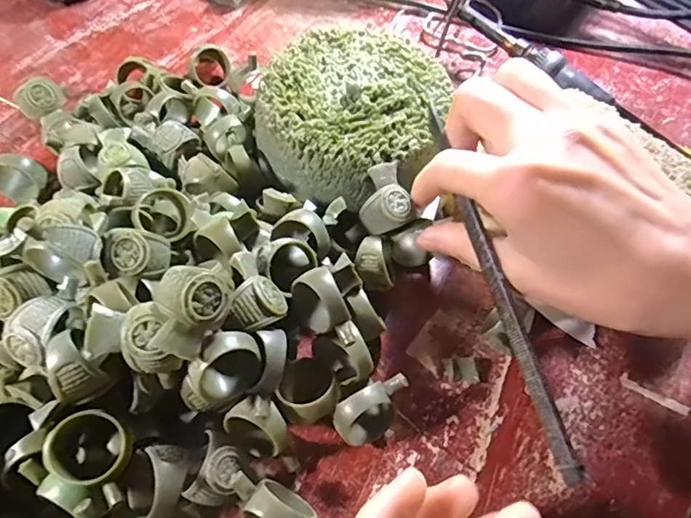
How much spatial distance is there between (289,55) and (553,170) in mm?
163

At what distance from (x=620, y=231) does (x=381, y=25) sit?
0.889ft

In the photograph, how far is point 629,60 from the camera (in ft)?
1.136

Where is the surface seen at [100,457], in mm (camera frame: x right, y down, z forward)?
(-87, 71, 179)

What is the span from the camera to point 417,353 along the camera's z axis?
23.1 cm

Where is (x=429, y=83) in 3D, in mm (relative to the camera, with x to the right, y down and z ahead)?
(44, -92, 263)

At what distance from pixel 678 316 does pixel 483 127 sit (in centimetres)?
9.5

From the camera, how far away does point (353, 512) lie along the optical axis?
194 mm

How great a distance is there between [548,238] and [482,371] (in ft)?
0.261

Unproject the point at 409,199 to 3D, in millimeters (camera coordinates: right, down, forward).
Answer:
(30, -28, 234)

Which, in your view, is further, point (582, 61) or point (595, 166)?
point (582, 61)

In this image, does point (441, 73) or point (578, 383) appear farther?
point (441, 73)

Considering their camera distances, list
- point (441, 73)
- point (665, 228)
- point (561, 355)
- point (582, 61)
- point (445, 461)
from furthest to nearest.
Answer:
point (582, 61)
point (441, 73)
point (561, 355)
point (445, 461)
point (665, 228)

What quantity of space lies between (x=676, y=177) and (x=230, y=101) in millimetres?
234

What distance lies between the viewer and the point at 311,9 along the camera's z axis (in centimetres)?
37.7

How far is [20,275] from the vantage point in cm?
19.7

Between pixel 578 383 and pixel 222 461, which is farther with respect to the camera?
pixel 578 383

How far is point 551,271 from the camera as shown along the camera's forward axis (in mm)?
179

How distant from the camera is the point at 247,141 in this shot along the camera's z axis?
28.2 centimetres

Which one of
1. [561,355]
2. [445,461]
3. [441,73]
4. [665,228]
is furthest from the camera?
[441,73]

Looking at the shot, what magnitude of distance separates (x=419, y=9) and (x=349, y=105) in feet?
0.564

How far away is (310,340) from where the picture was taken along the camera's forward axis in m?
0.214

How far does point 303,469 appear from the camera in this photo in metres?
0.202
